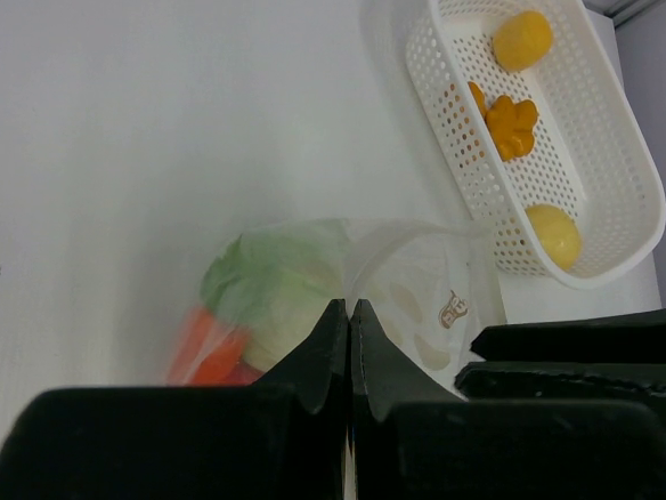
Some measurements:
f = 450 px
(1) Does the camera see the yellow lemon seen at 551,232 at a greater distance than the orange-yellow ball seen at 521,39?
Solution: No.
(2) Does the camera see pixel 64,360 at a greater distance than pixel 392,390?
Solution: Yes.
(3) Does the camera see pixel 112,169 at a greater distance than pixel 586,26?
Solution: No.
(4) Does the camera see pixel 89,325 at a greater distance than pixel 94,429?
Solution: Yes.
